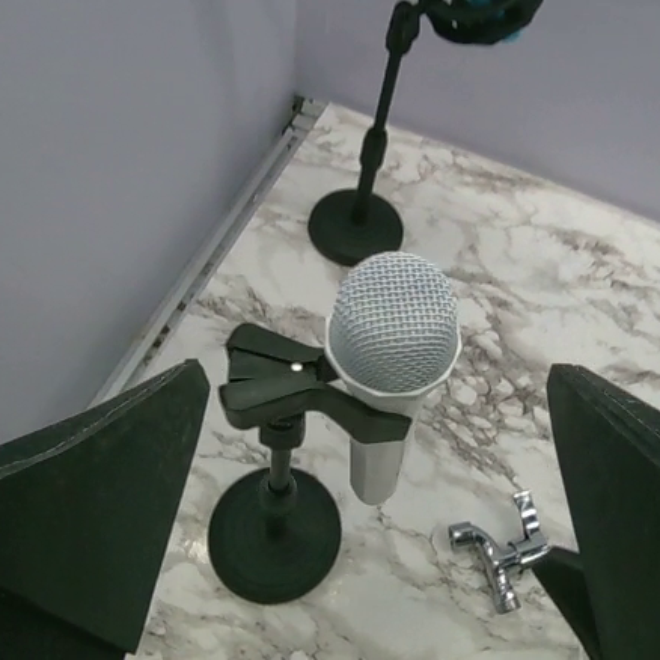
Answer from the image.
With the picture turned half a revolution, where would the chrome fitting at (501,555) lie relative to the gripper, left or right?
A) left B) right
A)

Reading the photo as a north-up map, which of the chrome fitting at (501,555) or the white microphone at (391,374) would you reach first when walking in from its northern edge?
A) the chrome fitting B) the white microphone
B)

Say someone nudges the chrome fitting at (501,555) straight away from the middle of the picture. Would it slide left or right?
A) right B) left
A)

